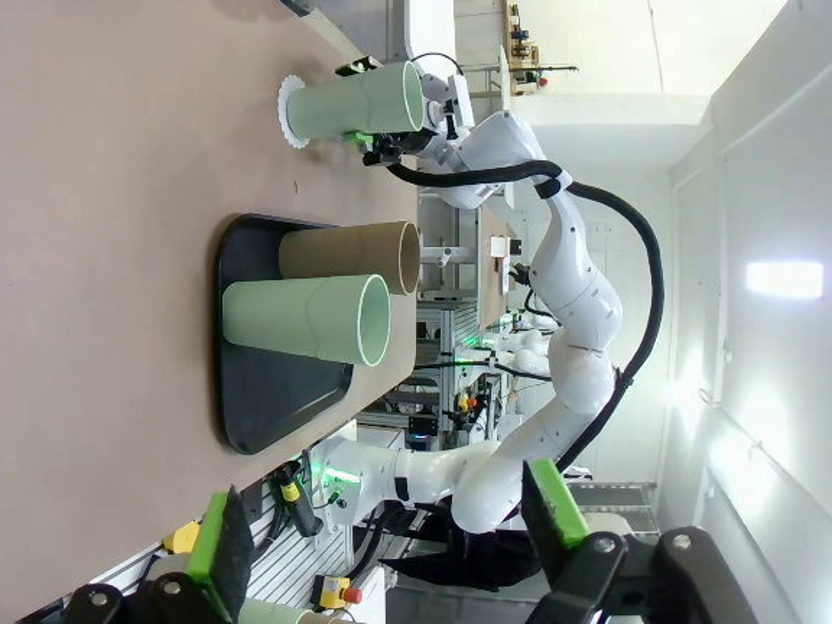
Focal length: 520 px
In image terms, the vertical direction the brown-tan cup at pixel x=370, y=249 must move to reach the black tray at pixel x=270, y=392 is down.
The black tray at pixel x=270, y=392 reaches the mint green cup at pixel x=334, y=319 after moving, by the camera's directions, 9.8 cm right, 9.9 cm up and 17.1 cm back.
